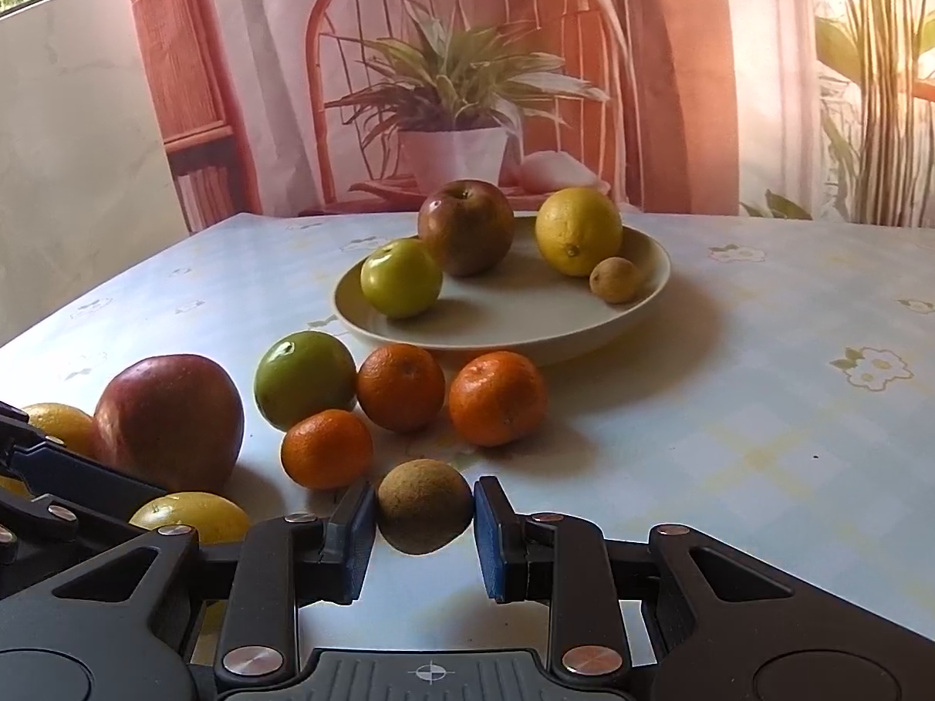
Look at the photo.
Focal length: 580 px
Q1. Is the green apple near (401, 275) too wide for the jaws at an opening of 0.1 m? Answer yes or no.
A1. no

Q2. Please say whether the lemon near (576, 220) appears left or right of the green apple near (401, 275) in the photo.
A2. right

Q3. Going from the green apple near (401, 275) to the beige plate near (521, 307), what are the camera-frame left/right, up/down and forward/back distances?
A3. right by 0.068 m, down by 0.017 m, forward by 0.008 m

